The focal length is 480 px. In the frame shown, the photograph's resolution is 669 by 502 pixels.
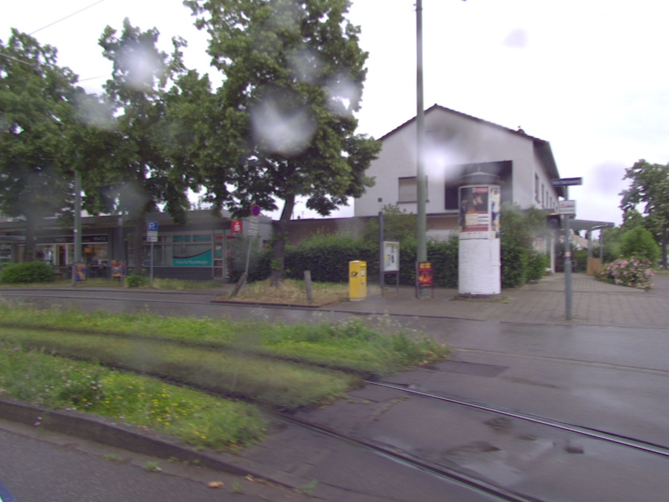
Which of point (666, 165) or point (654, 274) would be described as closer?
point (654, 274)

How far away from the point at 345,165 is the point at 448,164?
390 inches

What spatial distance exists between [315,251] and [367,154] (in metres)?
6.28

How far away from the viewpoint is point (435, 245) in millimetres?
21208

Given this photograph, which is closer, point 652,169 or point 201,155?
point 201,155

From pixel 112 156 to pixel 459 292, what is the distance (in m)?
15.1

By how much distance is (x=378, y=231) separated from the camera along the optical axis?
23.5 meters

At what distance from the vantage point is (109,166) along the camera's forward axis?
2036 cm

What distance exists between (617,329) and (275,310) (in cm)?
916

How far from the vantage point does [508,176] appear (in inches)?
929

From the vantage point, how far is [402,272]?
21.2 m

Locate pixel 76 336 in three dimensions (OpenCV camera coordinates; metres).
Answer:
(-4.51, 1.47, 8.74)

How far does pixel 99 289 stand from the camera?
22546 mm

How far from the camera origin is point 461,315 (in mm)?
12543

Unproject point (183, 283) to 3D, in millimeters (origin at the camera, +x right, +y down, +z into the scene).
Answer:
(-7465, 1563, 24328)

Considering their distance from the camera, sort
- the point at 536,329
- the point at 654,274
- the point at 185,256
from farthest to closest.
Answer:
the point at 185,256 → the point at 654,274 → the point at 536,329

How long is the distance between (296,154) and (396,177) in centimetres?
1029

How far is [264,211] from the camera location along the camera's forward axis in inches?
844

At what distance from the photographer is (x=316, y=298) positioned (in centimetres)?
1674

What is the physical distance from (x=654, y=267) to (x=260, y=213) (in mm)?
18617

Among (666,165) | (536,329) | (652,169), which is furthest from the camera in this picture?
(666,165)

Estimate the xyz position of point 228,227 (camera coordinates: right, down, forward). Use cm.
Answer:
(-595, -132, 2771)

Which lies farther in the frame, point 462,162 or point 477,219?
point 462,162
